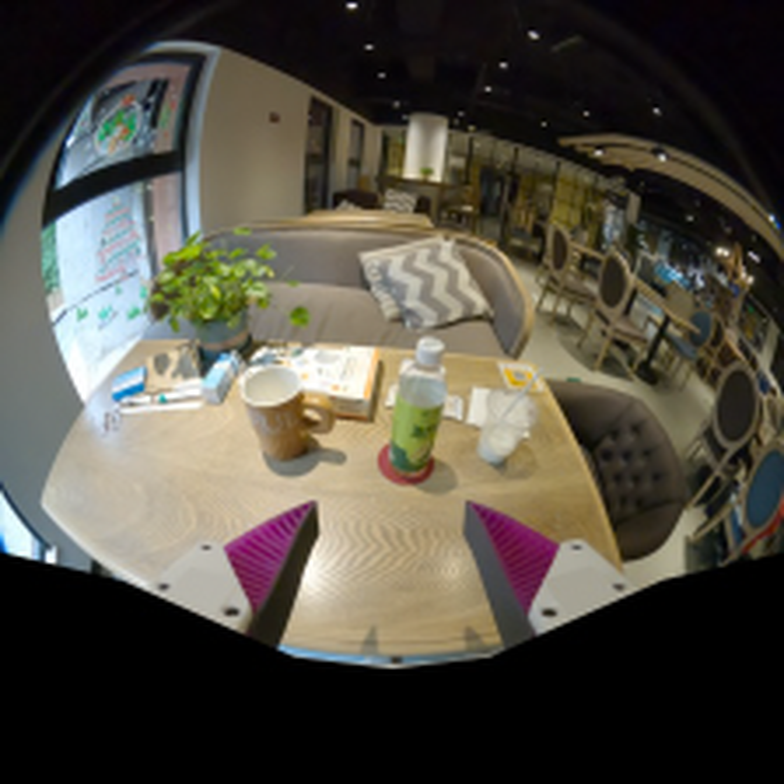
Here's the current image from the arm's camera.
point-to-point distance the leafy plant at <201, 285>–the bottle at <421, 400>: 50.1 centimeters.
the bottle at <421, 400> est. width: 5.5 centimeters.
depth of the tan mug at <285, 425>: 40.2 centimeters.
